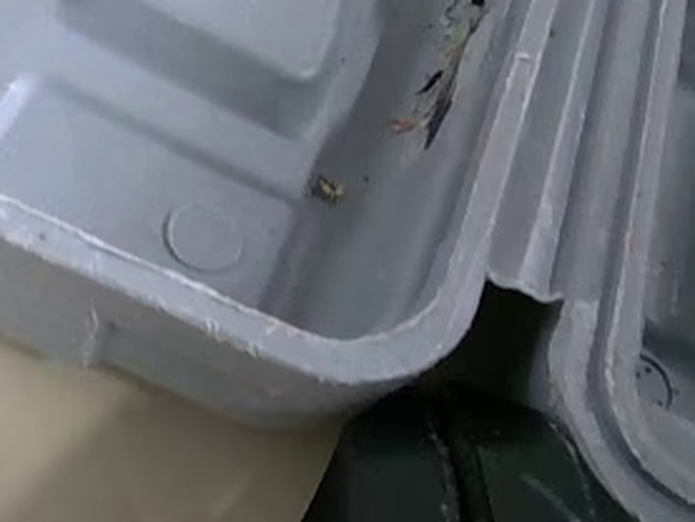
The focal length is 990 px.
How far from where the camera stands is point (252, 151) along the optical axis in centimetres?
11.0

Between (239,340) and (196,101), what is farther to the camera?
(196,101)

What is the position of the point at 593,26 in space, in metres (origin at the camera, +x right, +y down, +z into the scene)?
(0.027, -0.025, 0.110)

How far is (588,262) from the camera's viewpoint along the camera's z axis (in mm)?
89

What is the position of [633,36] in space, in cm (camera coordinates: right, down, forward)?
(3.1, -2.4, 10.9)

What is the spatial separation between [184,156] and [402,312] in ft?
0.11

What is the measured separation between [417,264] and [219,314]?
2.2 cm

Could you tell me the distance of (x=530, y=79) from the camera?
0.10m

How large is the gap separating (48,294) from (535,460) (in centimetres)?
3.8

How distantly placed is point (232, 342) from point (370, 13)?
0.215ft

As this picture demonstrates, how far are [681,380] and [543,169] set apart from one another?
3.3cm

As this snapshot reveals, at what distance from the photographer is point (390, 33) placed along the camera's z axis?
4.92 inches

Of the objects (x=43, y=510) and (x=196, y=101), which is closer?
(x=43, y=510)

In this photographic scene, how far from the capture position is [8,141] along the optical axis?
0.328 ft

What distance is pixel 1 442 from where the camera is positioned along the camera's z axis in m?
0.09

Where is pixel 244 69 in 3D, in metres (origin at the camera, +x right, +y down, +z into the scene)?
(-0.011, -0.020, 0.109)

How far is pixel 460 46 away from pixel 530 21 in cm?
1.4

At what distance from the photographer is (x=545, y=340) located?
0.09 meters

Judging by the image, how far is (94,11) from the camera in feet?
0.35

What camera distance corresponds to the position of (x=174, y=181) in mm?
104
